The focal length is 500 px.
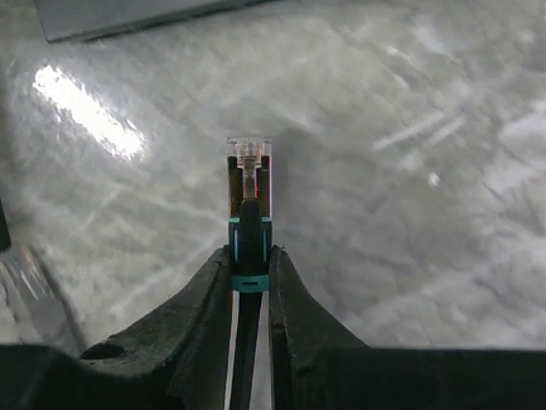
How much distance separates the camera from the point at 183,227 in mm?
161

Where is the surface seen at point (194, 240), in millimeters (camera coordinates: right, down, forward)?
(-26, 12, 162)

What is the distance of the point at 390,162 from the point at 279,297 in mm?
72

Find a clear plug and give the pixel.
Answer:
[250, 184]

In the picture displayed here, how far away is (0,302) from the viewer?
16.7 centimetres

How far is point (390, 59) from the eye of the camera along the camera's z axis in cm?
14.8

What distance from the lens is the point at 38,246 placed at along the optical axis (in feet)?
0.530

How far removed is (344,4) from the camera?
5.65 inches

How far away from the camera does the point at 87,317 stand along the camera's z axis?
0.555 feet

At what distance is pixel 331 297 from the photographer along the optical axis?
6.68 inches

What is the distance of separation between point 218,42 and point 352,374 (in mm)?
129

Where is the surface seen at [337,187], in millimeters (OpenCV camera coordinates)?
(20, -6, 159)

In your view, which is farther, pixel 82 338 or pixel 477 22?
pixel 82 338

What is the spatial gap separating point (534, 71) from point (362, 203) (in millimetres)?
66

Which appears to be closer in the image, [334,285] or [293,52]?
[293,52]

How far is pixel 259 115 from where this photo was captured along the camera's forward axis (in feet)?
0.498

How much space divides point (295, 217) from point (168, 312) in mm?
73

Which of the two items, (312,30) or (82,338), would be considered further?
(82,338)
